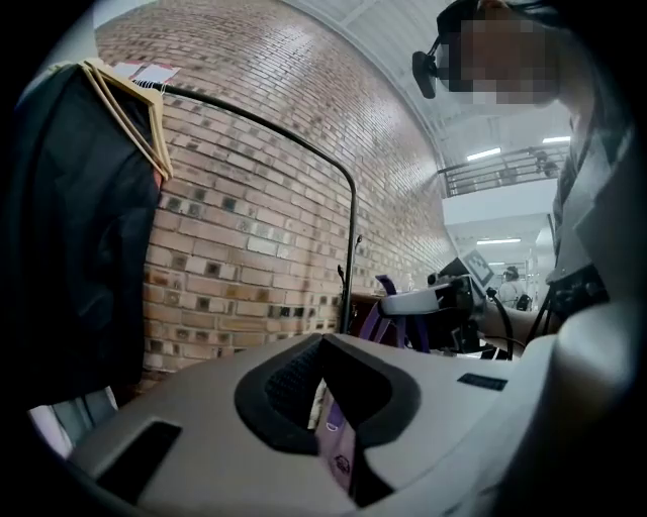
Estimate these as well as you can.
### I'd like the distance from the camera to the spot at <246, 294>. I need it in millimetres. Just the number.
533

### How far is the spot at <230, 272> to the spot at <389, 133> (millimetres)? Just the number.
2082

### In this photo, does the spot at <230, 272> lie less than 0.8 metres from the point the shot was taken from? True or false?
true

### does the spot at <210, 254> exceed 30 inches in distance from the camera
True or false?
false

